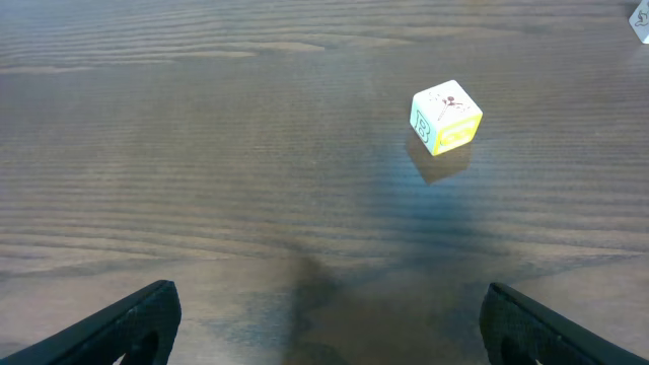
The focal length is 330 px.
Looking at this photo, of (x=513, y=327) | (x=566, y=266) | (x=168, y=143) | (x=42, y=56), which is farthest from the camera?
(x=42, y=56)

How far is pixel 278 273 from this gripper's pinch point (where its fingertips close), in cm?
10.1

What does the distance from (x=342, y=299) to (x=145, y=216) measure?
0.470 feet

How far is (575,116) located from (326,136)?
168mm

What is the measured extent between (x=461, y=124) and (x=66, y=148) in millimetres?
297

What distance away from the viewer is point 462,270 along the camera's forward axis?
17.9cm

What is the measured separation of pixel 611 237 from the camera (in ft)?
0.58

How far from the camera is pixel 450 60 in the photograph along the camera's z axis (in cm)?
25.7

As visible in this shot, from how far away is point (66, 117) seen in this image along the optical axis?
280 mm

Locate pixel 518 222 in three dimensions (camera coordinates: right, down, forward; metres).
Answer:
(0.110, 0.023, 0.187)

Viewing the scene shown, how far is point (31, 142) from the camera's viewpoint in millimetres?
269

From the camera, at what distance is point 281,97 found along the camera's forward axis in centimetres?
25.9

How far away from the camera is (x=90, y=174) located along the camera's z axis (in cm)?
24.4

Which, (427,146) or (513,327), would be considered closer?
(513,327)

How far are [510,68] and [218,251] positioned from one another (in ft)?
0.81

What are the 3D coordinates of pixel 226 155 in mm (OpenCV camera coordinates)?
(-73, -20, 238)

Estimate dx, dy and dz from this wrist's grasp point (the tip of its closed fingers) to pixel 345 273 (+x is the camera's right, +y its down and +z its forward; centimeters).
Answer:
(1.1, 1.7, 9.1)

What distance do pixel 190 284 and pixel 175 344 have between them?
0.105 ft

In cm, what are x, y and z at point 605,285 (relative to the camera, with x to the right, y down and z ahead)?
(14.2, 5.2, 16.6)

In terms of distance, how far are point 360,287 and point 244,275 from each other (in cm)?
6.8

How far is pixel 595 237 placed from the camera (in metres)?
0.18

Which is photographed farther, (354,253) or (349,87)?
(349,87)

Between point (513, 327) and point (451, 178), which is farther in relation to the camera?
point (451, 178)

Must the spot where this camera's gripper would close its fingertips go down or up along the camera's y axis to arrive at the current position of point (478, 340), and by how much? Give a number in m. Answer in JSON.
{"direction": "down", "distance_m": 0.044}

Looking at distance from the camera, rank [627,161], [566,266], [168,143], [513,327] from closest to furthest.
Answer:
1. [513,327]
2. [566,266]
3. [627,161]
4. [168,143]

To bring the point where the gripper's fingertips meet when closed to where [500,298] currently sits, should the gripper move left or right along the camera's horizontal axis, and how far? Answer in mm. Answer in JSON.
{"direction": "right", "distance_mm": 46}

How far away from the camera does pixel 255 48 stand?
294 mm
